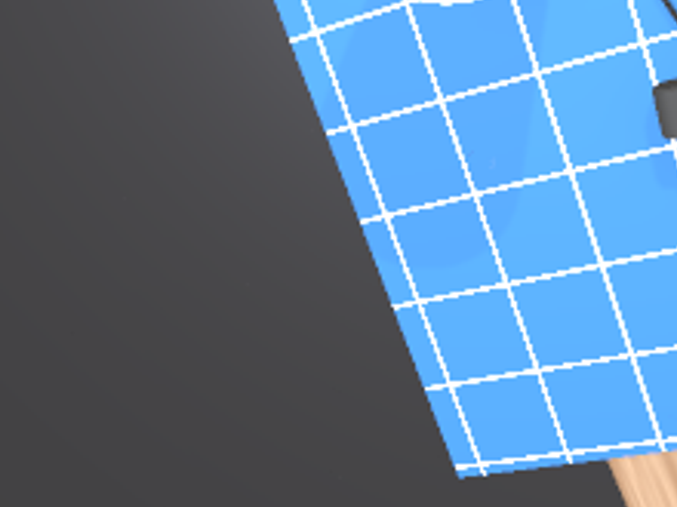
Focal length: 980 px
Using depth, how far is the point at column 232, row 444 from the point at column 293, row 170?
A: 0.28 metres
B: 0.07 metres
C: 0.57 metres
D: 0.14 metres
C

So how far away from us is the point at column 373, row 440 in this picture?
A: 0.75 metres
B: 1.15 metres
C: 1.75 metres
C

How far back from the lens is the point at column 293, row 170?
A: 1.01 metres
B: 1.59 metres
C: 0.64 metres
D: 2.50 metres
B

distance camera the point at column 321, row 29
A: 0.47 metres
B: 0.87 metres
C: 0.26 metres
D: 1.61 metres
A

